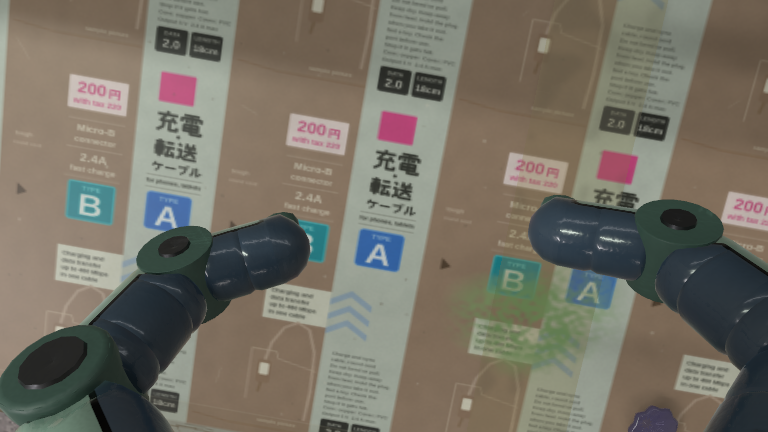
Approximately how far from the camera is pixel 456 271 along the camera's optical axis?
23.9 cm

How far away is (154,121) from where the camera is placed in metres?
0.232

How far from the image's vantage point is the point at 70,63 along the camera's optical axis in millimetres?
229

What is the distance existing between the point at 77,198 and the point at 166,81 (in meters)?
0.070

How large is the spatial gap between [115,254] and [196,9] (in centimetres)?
12.0

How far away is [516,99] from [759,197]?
0.120m

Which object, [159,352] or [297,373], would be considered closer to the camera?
[159,352]

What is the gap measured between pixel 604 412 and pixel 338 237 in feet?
0.509

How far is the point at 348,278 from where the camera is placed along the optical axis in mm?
241

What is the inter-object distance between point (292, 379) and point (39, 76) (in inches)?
7.18

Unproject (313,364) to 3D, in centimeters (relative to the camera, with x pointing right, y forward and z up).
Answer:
(-3.4, 24.8, -7.2)

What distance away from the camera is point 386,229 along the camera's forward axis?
237 mm

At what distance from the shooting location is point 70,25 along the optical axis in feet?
0.744

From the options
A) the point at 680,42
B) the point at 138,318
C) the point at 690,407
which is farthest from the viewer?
the point at 690,407

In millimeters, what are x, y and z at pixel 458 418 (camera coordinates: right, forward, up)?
(37, 250, -100)

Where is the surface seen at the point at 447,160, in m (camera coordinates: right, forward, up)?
(0.029, 0.232, 0.025)

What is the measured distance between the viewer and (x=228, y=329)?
246 millimetres

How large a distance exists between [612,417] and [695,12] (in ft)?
0.623

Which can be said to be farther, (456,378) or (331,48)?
(456,378)

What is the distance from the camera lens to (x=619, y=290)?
23.9 centimetres

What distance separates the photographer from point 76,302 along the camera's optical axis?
246 millimetres

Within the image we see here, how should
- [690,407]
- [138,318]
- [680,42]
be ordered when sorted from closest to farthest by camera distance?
1. [138,318]
2. [680,42]
3. [690,407]

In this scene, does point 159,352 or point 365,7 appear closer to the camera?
point 159,352
